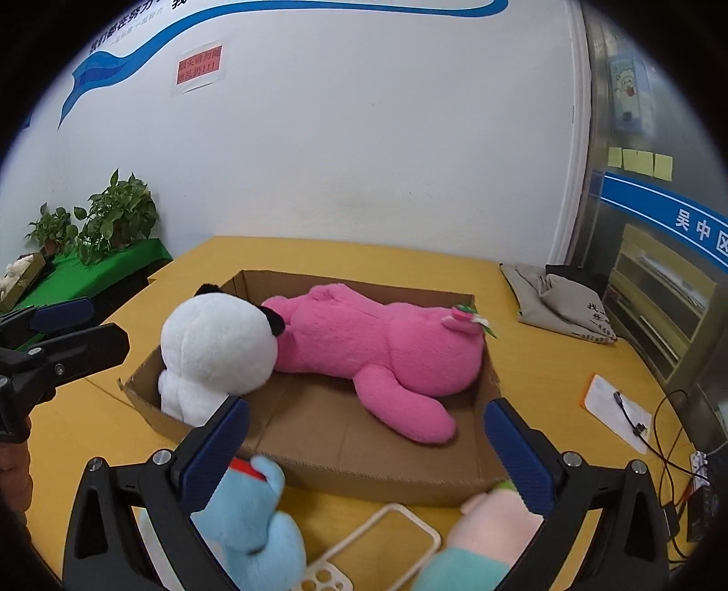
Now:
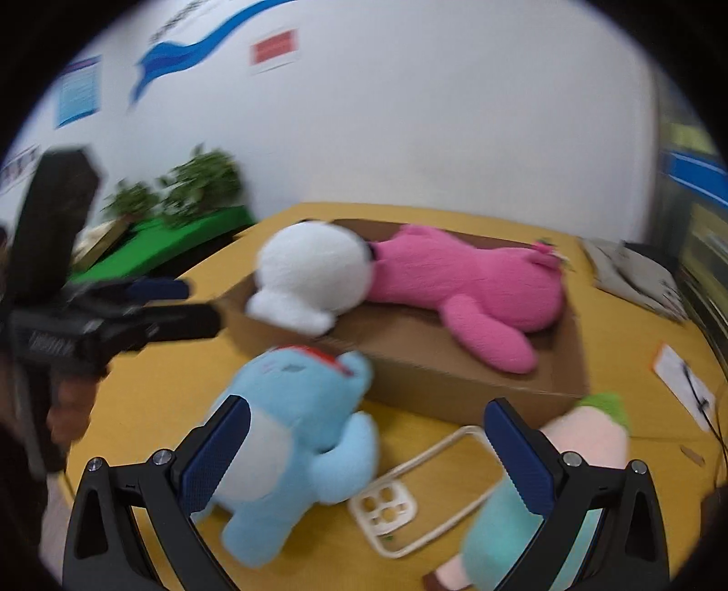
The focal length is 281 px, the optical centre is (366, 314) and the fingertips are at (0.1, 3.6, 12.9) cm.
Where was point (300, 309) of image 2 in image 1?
[207, 399]
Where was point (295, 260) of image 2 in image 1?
[199, 346]
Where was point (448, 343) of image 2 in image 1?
[363, 415]
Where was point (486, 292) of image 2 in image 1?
[401, 364]
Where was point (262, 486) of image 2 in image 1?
out of view
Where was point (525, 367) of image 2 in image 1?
[444, 437]
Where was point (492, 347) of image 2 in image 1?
[409, 423]
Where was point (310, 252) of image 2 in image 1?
[213, 335]
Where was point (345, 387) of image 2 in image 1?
[261, 495]
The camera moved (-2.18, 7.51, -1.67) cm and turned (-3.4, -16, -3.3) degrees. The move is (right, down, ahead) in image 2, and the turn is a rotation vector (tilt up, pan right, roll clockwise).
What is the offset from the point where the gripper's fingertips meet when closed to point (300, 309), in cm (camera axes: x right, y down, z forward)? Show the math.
Same point in image 1: (207, 399)
Lens distortion: too large to triangulate
Depth by eye ≈ 33.4 cm
Right of the camera = (x - centre x) · depth / focal length = (300 - 366) · 33.4 / 281 = -7.8 cm
Down from the camera = (y - centre y) · depth / focal length = (309 - 314) · 33.4 / 281 = -0.6 cm
Offset = (right, down, depth) - fingertips = (-7.8, -0.6, 33.4) - (0.1, 3.6, 12.9) = (-7.9, -4.2, 20.5) cm
Between the fingers? no
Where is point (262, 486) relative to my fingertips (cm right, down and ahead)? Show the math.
Same point in image 1: out of view, so can't triangulate
Depth by eye ≈ 15.8 cm
Right of the camera ≈ -7.1 cm
Down from the camera ≈ 11.9 cm
Offset = (right, down, depth) - fingertips = (-7.1, 11.9, 15.8) - (0.1, 3.6, 12.9) = (-7.2, 8.3, 2.9) cm
Between the fingers? no
